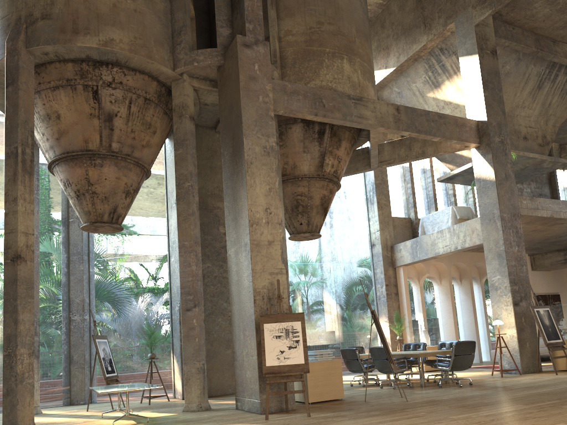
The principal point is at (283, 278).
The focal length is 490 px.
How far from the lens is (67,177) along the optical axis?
939cm

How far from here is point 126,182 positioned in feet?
31.7

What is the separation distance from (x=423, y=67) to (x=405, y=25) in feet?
4.55

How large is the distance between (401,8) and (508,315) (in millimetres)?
9923

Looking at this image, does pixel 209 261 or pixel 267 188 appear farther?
pixel 209 261

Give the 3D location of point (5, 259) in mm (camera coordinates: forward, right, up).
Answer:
(7748, -4430, 303)

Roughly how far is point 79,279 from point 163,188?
39349 millimetres

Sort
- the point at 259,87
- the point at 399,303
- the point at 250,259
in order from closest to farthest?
the point at 250,259, the point at 259,87, the point at 399,303

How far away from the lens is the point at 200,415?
8.01 m

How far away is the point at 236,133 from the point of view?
8.51 m

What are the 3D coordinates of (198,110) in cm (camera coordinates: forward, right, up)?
(1078, -188, 372)

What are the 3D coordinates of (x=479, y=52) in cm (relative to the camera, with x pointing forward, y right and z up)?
(1235, 498, 572)

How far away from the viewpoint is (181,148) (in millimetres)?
9333

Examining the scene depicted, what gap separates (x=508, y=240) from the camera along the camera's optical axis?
11.7 m

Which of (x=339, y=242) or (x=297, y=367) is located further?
(x=339, y=242)

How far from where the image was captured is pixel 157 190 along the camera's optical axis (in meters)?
49.7

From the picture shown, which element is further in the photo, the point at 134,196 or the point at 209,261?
the point at 209,261

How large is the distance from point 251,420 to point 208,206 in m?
5.98

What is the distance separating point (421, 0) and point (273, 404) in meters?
12.7

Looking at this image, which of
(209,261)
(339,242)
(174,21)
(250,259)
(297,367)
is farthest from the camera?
(339,242)

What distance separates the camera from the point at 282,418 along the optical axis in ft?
23.3

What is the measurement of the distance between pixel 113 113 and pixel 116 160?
859mm

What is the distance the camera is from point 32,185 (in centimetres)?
808
